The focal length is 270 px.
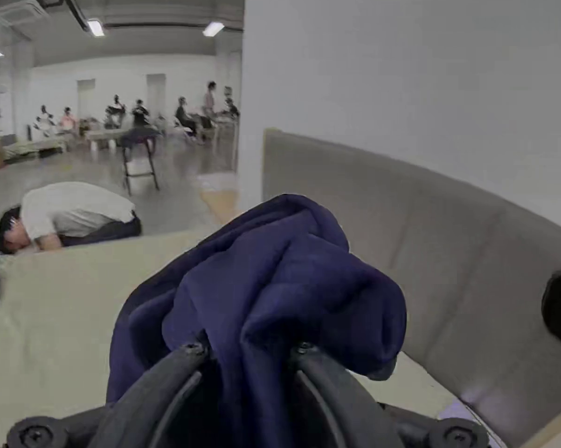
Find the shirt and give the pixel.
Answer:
(285, 292)

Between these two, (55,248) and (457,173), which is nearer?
(457,173)

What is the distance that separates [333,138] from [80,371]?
0.843 m

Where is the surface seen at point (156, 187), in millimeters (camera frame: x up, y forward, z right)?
(439, 2878, -1456)

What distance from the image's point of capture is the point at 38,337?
385 millimetres

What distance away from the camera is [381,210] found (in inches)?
21.43

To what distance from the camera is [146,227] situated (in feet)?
6.779

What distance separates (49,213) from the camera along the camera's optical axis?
828 millimetres

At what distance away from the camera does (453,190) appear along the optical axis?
0.404 meters

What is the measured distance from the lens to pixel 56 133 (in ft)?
18.069

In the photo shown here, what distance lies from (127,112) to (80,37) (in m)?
2.941

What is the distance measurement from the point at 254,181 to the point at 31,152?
7687mm

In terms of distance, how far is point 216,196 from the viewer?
8.937 ft

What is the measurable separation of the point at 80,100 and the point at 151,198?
19.975ft

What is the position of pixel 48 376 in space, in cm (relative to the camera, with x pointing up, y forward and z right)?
(-30.0, 31.6, -43.5)

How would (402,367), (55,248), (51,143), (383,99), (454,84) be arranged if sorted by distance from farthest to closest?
(51,143), (55,248), (383,99), (402,367), (454,84)

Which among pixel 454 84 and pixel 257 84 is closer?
pixel 454 84

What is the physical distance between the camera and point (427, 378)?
17.56 inches
